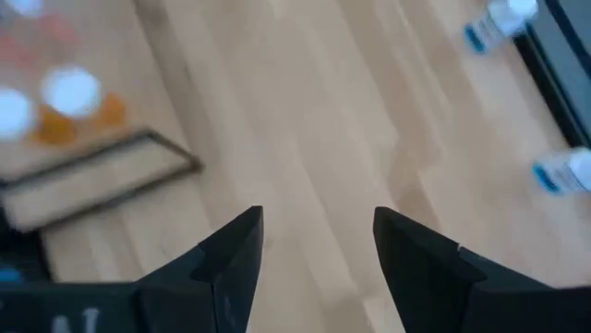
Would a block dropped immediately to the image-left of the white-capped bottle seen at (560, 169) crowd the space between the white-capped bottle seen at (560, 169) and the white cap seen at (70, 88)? yes
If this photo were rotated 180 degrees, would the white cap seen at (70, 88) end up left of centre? no
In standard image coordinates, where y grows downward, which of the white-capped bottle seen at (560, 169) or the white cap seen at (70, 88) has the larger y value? the white-capped bottle
